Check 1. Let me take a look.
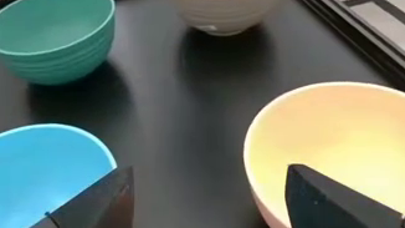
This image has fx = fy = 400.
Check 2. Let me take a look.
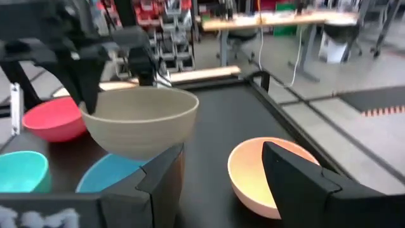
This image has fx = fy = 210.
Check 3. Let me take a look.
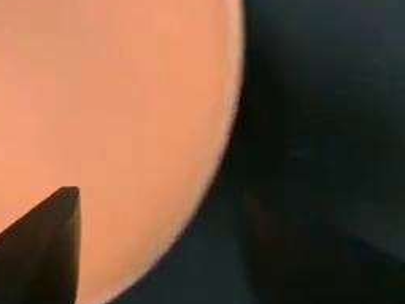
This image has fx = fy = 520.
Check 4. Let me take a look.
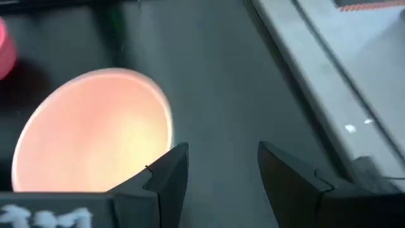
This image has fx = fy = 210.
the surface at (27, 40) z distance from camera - 41.4 cm
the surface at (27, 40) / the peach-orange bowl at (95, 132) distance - 31.2 cm
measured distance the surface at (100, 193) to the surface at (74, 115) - 26.2 cm
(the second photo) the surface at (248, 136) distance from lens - 53.7 cm
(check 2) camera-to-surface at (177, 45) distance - 240.5 cm
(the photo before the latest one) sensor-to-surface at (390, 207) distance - 18.8 cm
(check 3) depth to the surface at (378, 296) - 6.8 cm
